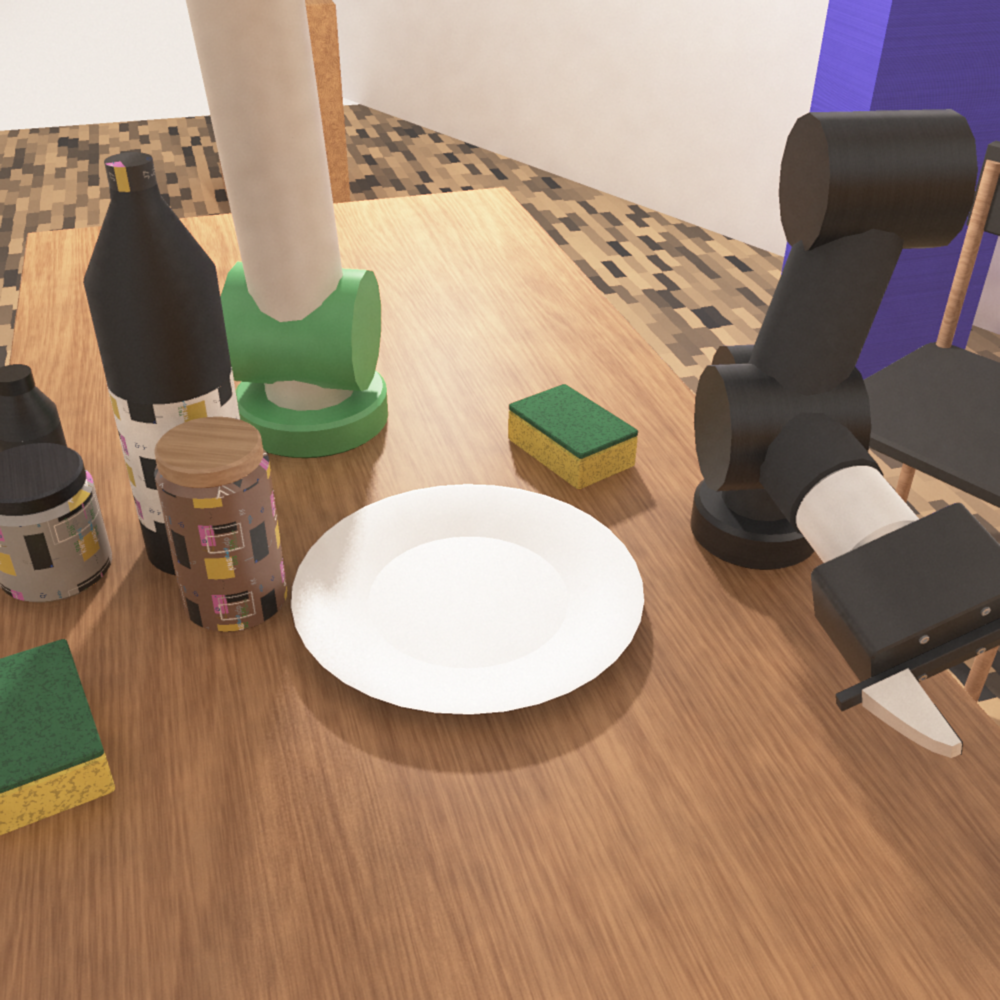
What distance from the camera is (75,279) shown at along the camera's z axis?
4.193ft

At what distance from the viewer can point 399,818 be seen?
2.104 feet

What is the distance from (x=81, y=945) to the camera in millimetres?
572

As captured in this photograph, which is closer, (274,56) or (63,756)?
(63,756)

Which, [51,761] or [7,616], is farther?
[7,616]

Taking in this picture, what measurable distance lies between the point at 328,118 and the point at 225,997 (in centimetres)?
348.7

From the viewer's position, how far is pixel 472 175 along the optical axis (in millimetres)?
4258

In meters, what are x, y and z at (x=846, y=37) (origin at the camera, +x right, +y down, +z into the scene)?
(0.767, -1.023, 2.342)

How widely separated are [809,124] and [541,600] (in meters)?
0.378

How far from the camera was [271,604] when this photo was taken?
77.4 cm

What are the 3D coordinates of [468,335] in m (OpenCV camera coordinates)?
(-0.035, -0.181, 1.167)

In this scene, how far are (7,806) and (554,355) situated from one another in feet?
2.303

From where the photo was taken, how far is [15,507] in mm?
744

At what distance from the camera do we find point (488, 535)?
2.834ft

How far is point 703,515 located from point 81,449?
564 mm

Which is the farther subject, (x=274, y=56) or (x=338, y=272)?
(x=338, y=272)

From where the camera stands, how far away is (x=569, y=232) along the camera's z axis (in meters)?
3.769
